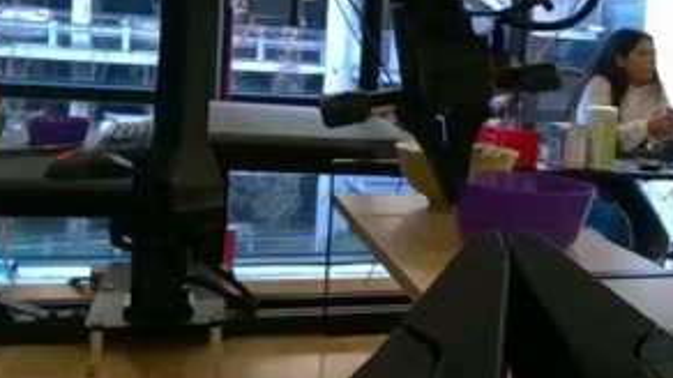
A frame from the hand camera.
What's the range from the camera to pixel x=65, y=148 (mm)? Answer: 1391mm.
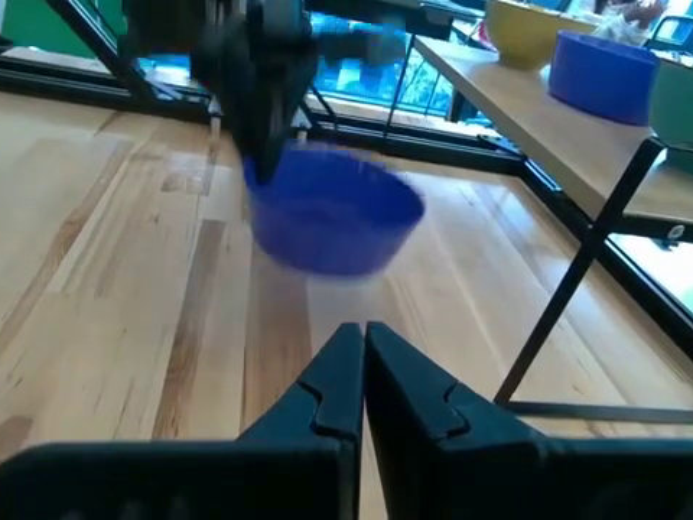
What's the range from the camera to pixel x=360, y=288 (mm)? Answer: 374mm.
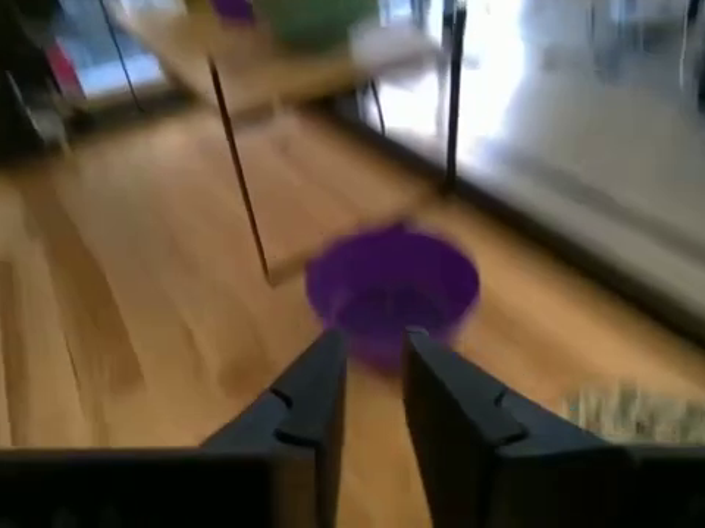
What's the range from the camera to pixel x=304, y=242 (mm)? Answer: 428mm.
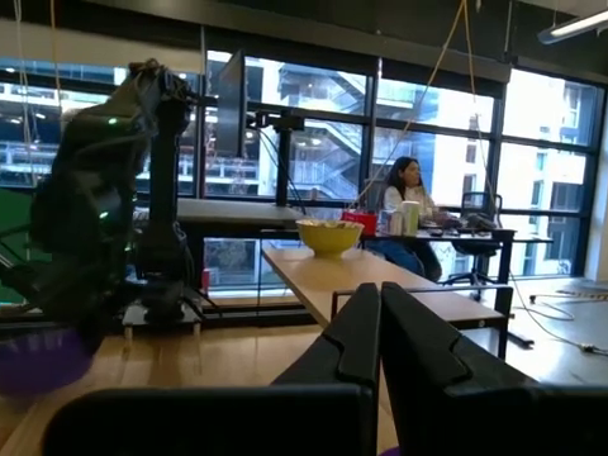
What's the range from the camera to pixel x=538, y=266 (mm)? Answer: 4065mm.
